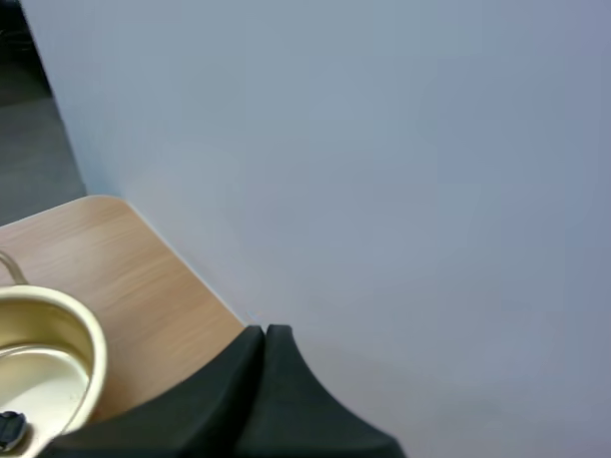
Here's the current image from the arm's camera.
Could you estimate how far pixel (x=122, y=27) is from the camera?
around 14.8 in
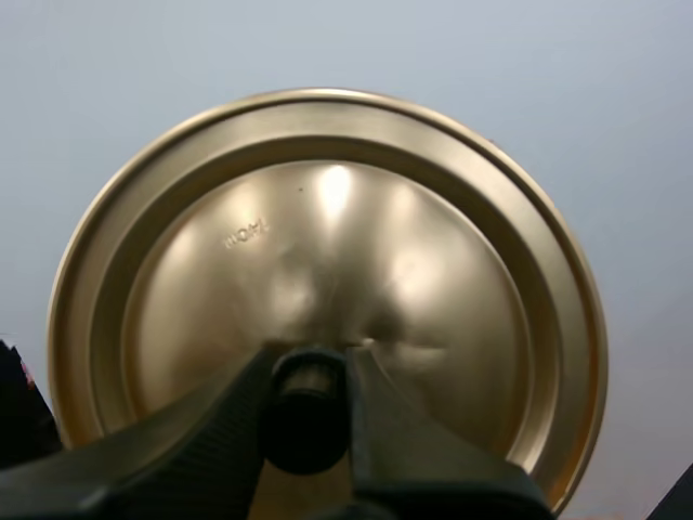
Could you estimate how far pixel (x=416, y=66) is from the camera?
around 15.0 in
